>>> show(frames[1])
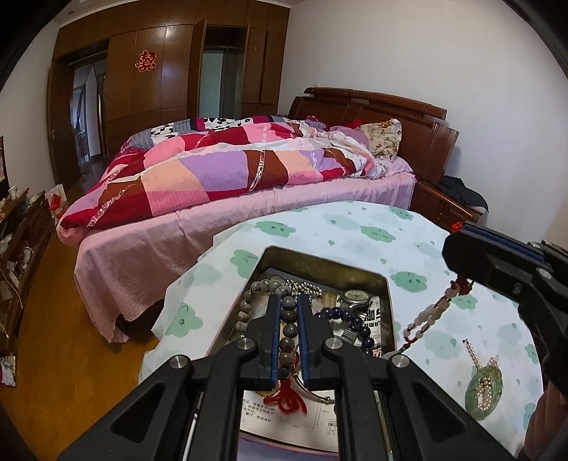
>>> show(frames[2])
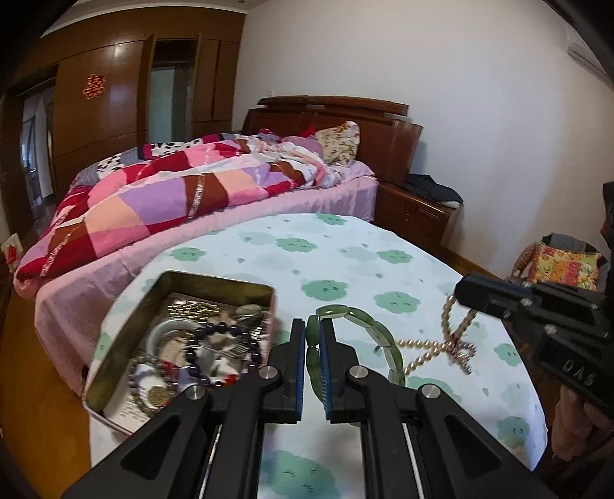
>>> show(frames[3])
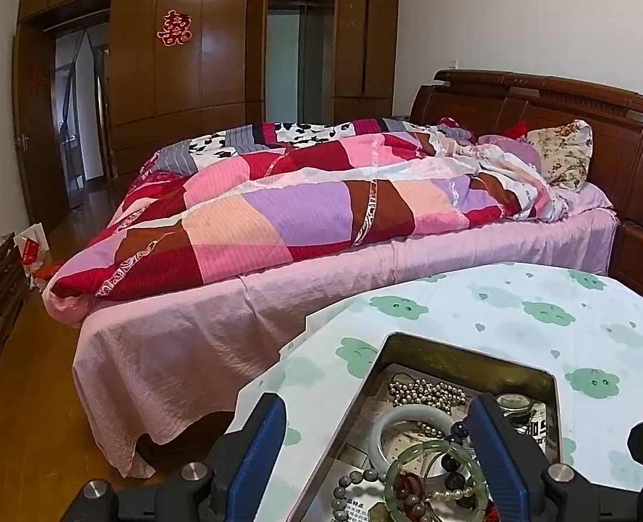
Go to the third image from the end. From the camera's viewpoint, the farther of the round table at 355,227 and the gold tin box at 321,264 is the round table.
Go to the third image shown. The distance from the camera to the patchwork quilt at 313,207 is 33.9 in.
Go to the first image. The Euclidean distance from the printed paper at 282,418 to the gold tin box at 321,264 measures 6.7 in.
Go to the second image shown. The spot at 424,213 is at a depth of 51.7 in.
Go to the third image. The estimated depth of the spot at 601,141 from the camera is 49.9 in.
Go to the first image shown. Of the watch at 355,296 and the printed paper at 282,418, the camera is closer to the printed paper.
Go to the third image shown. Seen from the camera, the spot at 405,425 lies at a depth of 10.0 in.
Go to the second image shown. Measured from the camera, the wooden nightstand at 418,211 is 52.6 in away.
